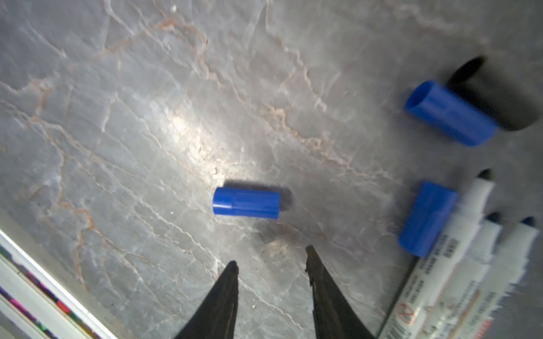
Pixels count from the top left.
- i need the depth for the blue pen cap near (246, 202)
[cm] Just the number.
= 9.8
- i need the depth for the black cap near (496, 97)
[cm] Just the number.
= 7.9
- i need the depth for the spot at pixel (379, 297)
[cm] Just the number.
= 11.4
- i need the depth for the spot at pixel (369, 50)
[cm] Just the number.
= 8.9
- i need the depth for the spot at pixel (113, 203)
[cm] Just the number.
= 11.5
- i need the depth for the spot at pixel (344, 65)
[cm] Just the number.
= 9.1
